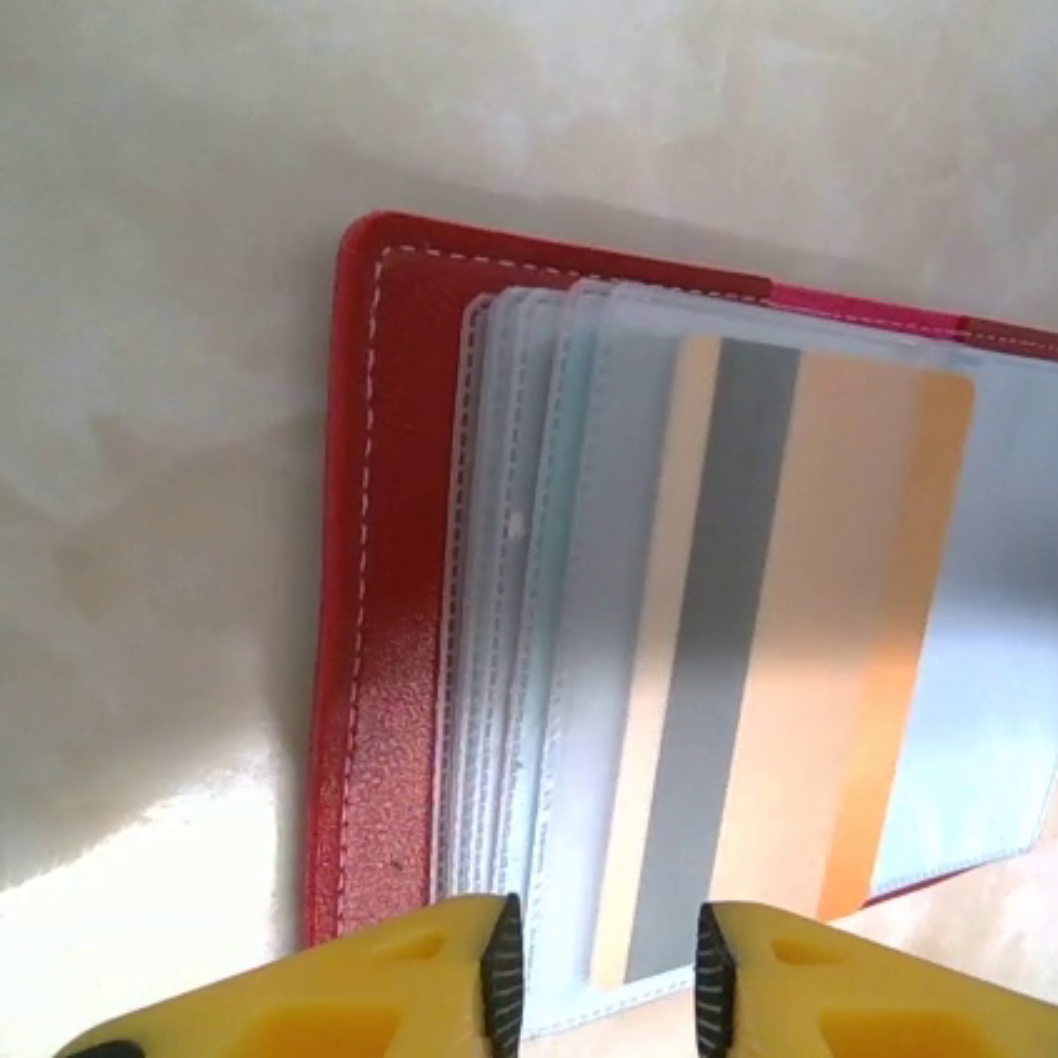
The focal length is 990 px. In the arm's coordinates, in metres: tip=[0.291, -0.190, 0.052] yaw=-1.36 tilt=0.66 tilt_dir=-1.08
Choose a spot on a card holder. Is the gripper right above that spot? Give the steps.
Card holder: pixel (383, 606)
Where the gripper would land: (458, 815)
Gap right in the picture ≈ -0.007 m
Gap up in the picture ≈ 0.027 m
Picture right, in the arm's axes = (cos(yaw), sin(yaw)) = (cos(-1.36), sin(-1.36)) = (0.209, -0.978)
Picture up, in the arm's axes = (-sin(yaw), cos(yaw)) = (0.978, 0.209)
Move = gap right · picture right + gap up · picture up = -0.007 · (0.209, -0.978) + 0.027 · (0.978, 0.209) = (0.025, 0.012) m
Goal = tip + move = (0.291, -0.190) + (0.025, 0.012) = (0.316, -0.178) m
Distance to move = √(0.025² + 0.012²) = 0.028 m
Lined up (within 0.02 m)? 0.028 ≥ 0.02, so no
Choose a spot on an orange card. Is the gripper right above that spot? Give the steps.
Orange card: pixel (821, 629)
Where the gripper would land: (458, 815)
Gap right in the picture ≈ 0.052 m
Gap up in the picture ≈ 0.015 m
Picture right, in the arm's axes = (cos(yaw), sin(yaw)) = (cos(-1.36), sin(-1.36)) = (0.209, -0.978)
Picture up, in the arm's axes = (-sin(yaw), cos(yaw)) = (0.978, 0.209)
Move = gap right · picture right + gap up · picture up = 0.052 · (0.209, -0.978) + 0.015 · (0.978, 0.209) = (0.026, -0.048) m
Goal = tip + move = (0.291, -0.190) + (0.026, -0.048) = (0.317, -0.238) m
Distance to move = √(0.026² + (-0.048)²) = 0.055 m
Lined up (within 0.02 m)? 0.055 ≥ 0.02, so no
